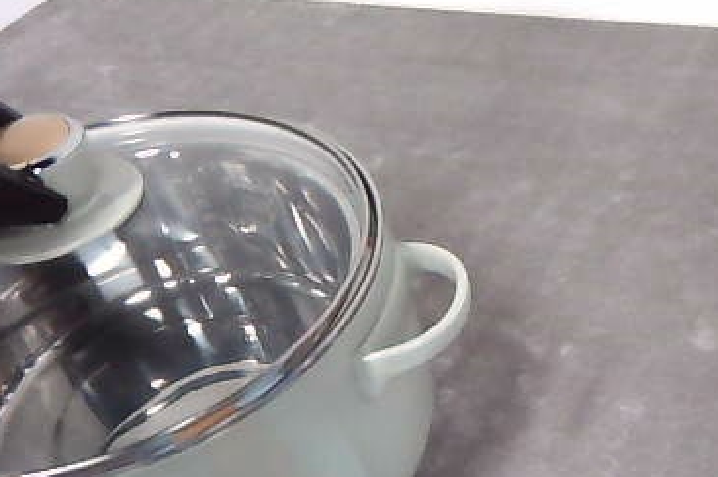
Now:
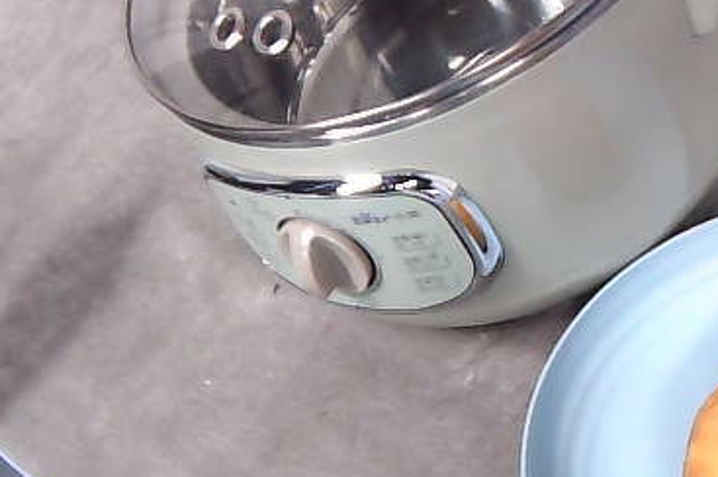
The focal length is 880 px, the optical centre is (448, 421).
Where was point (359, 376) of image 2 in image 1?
out of view
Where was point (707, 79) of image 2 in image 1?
[379, 430]
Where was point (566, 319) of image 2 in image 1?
out of view
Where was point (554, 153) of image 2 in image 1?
out of view
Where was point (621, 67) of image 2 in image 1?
[304, 426]
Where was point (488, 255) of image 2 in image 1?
out of view
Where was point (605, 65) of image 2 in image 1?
[290, 425]
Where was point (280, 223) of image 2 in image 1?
out of view
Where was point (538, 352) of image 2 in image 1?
out of view
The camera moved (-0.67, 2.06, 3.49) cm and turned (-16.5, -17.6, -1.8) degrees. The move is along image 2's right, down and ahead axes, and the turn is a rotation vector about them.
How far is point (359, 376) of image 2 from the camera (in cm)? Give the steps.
Match in image 1: out of view, so can't triangulate
Estimated depth: about 41.1 cm
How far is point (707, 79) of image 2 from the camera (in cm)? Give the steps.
Match in image 1: (379, 430)
Lens distortion: small
Corrected for the turn = (379, 430) rotated by (16.5, 17.6, 1.8) degrees = (662, 167)
Parallax in y = 167 - 79 = 88 px
Pixels from centre = 167 - 421 = -254 px
Depth = (focal length * move down - pixels from centre * move ahead) / parallax = (880 * 2.06 - (-254) * 3.49) / 88 = (1812.8 - (-886.46)) / 88 = 2699.26 / 88 = 30.7 cm
